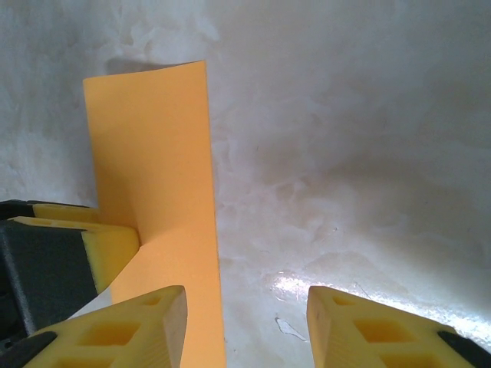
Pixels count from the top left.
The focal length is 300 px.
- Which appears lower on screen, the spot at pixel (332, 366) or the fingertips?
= the spot at pixel (332, 366)
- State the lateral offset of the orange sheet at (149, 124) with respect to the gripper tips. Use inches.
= 2 to the left
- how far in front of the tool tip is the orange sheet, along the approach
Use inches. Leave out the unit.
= 4
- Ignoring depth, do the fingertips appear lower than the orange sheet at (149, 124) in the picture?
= yes
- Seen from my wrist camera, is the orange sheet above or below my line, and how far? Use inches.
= 1 up
